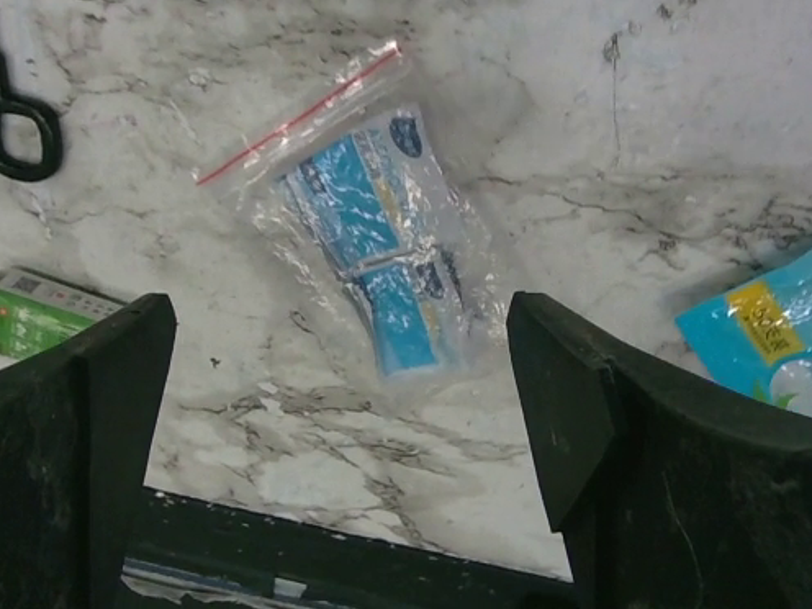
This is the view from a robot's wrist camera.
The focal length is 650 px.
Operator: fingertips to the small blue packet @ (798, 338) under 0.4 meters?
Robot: yes
